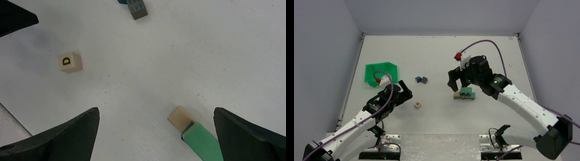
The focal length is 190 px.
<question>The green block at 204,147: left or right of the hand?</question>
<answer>Right.</answer>
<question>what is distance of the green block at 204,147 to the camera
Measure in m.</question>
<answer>About 0.230m.</answer>
